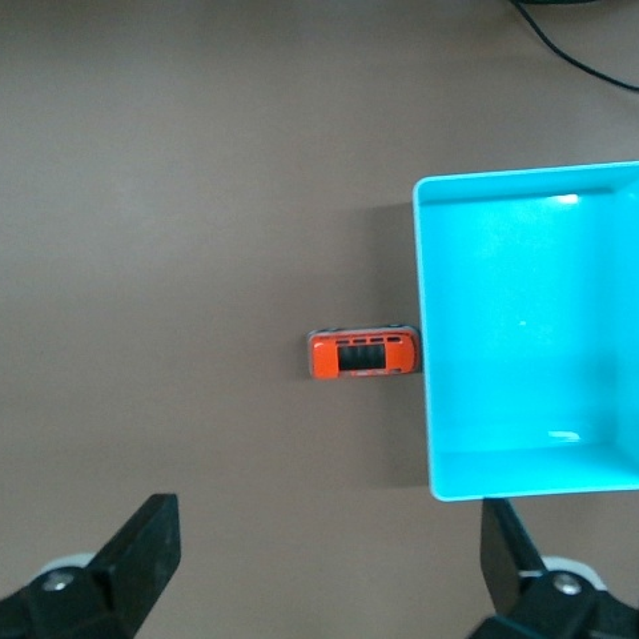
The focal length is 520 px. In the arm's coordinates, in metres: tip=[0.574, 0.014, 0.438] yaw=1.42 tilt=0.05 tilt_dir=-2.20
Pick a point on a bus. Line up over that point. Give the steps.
Bus: at (362, 356)
Going straight down, the gripper lands at: (371, 343)
Gap right in the picture ≈ -0.009 m
Gap up in the picture ≈ -0.013 m
Picture right, in the arm's axes = (cos(yaw), sin(yaw)) = (cos(1.42), sin(1.42)) = (0.150, 0.989)
Picture up, in the arm's axes = (-sin(yaw), cos(yaw)) = (-0.989, 0.150)
Move = gap right * picture right + gap up * picture up = -0.009 * (0.150, 0.989) + (-0.013) * (-0.989, 0.150) = (0.012, -0.011) m
Target = tip + move = (0.574, 0.014) + (0.012, -0.011) = (0.586, 0.003) m
Distance to move = sqrt(0.012^2 + (-0.011)^2) = 0.016 m
Already lined up (within 0.02 m)? 0.016 < 0.02, so yes
